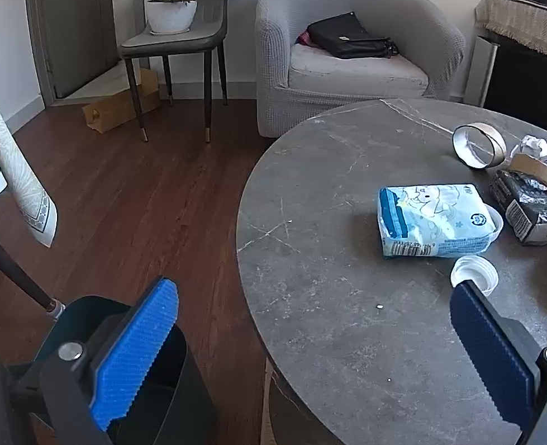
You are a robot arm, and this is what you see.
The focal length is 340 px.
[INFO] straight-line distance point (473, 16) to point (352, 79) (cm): 98
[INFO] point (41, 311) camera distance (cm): 75
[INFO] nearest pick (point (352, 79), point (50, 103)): point (352, 79)
